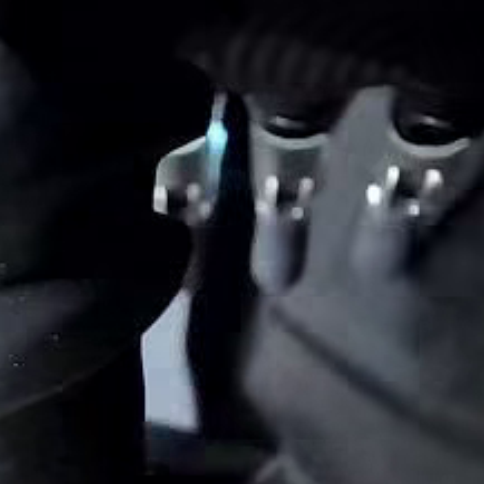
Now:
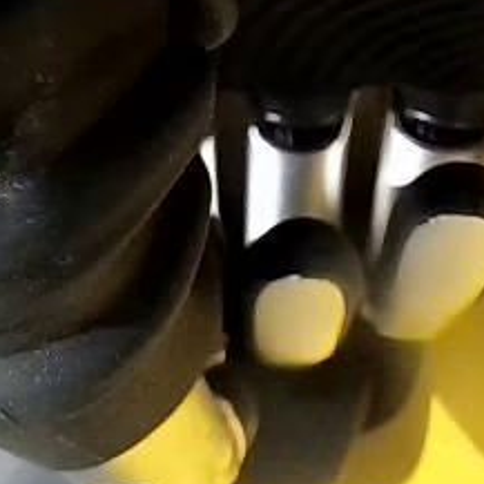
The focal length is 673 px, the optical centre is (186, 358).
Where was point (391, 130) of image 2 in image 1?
moved
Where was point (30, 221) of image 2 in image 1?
on the gripper
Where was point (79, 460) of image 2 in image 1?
on the gripper
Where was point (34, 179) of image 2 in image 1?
on the gripper
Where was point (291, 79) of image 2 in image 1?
on the gripper
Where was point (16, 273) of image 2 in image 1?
on the gripper
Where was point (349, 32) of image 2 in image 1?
on the gripper
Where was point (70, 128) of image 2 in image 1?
on the gripper
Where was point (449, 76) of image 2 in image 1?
on the gripper
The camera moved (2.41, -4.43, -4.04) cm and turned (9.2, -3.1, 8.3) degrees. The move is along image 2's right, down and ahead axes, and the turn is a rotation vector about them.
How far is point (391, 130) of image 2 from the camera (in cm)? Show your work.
In image 1: it moved, so can't triangulate
Depth ≈ 10.7 cm
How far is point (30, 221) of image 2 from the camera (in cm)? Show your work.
In image 1: it moves with the camera, so can't triangulate
Depth ≈ 6.1 cm
